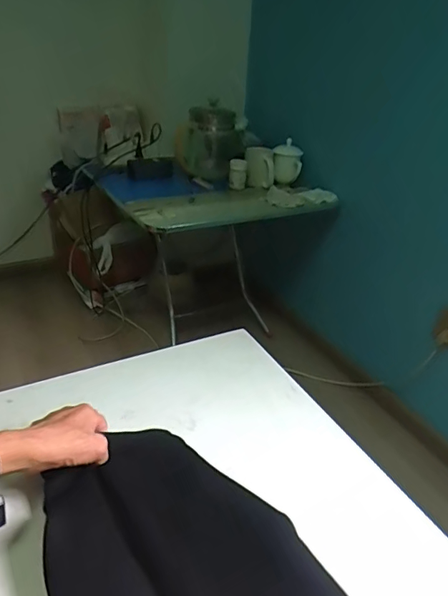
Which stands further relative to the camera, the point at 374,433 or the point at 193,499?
the point at 374,433

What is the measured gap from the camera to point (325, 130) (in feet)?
4.45

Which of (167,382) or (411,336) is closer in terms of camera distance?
(167,382)

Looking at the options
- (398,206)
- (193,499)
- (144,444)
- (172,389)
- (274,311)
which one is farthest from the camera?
(274,311)

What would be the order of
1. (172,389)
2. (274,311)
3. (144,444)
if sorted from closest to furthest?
(144,444) < (172,389) < (274,311)

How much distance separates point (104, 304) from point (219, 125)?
27.91 inches

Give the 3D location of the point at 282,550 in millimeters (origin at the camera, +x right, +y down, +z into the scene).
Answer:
(56, 242, 443)

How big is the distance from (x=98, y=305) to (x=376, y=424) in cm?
97.8

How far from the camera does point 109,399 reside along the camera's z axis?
0.66 meters

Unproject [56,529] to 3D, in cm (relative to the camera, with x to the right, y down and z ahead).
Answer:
(-17.1, 23.7, 47.2)

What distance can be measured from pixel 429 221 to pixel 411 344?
37.9 cm

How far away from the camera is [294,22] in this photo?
1288 mm

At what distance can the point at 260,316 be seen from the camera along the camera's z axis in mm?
1578

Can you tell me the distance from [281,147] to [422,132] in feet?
1.26

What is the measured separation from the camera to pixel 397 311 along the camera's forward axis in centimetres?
141.6

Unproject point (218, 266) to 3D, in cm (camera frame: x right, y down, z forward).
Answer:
(-2.0, -11.7, 173.9)

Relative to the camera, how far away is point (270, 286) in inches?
59.47

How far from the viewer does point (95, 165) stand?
53.50 inches

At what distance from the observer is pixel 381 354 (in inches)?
58.51

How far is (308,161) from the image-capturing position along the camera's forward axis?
54.32 inches

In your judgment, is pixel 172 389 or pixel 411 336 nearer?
pixel 172 389

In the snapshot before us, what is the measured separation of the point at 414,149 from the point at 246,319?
2.374ft

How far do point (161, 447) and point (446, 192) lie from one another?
1074mm
